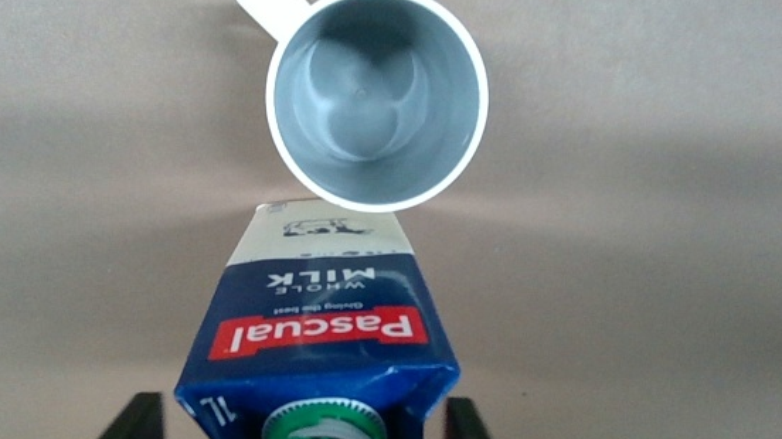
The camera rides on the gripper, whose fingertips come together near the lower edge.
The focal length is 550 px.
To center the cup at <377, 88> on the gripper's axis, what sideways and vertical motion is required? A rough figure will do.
3 cm to the right, 12 cm up

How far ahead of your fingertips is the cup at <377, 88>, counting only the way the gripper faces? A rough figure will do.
14 cm

